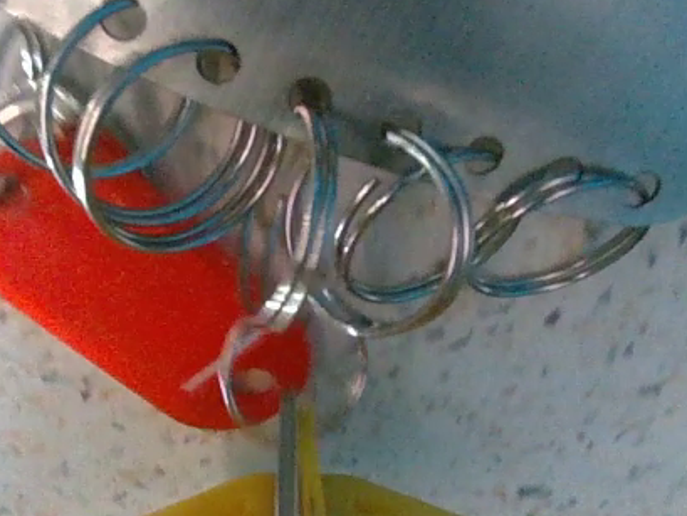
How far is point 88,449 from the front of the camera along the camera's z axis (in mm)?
93

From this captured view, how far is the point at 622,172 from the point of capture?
8.3cm

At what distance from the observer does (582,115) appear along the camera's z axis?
3.09 inches

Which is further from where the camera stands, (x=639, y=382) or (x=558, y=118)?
(x=639, y=382)

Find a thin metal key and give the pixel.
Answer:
(289,439)

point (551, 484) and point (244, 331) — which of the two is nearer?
point (244, 331)

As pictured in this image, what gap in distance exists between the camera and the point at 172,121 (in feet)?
0.23

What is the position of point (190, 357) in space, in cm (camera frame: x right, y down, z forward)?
(-1.9, 1.2, 8.0)

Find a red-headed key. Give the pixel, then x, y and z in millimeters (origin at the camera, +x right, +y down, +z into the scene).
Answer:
[103,271], at (-28, 2, 73)

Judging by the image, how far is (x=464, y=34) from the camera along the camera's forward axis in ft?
0.24

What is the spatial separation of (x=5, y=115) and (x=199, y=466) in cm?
5.7

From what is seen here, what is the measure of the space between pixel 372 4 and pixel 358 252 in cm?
3.0

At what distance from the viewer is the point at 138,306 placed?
76mm

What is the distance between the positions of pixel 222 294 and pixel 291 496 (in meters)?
0.03

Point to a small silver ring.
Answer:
(252, 385)

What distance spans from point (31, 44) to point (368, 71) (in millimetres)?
36

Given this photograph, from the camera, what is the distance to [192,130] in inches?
2.86

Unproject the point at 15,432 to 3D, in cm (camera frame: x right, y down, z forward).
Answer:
(-4.7, 2.5, 8.9)

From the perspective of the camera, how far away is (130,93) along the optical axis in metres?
0.07
